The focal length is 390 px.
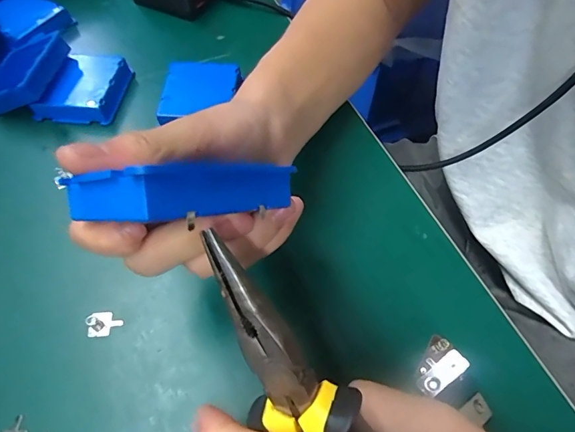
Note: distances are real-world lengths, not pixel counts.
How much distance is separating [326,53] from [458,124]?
0.422ft

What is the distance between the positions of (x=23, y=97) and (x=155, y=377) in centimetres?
24.0

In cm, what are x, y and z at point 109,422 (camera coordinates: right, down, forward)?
(-9.5, 11.1, 21.3)

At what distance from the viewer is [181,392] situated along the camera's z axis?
0.218 meters

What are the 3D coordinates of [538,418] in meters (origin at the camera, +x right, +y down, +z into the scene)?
(0.130, 0.105, 0.200)

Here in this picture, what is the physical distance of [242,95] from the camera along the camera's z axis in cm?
22.5

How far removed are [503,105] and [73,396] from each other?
0.350 meters

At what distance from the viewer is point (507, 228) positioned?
0.352 meters

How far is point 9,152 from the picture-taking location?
31.6 centimetres

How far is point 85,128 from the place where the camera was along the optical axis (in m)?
0.325

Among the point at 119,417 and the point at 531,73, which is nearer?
the point at 119,417

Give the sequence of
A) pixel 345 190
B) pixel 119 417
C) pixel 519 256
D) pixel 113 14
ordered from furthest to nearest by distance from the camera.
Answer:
pixel 113 14 > pixel 519 256 > pixel 345 190 > pixel 119 417

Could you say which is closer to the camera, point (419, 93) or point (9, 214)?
point (9, 214)

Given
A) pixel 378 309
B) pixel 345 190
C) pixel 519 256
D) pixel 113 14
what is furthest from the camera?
pixel 113 14

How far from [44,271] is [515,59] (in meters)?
0.353

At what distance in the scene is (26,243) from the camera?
278mm

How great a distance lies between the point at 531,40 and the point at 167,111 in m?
0.266

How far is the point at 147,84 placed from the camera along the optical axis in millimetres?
352

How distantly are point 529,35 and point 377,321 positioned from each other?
0.694ft

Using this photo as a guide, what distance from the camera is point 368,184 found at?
284 mm

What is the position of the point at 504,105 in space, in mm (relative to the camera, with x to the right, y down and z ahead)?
(168, -86, 299)

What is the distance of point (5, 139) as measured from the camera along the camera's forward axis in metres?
0.322

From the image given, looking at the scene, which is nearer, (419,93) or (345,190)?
(345,190)
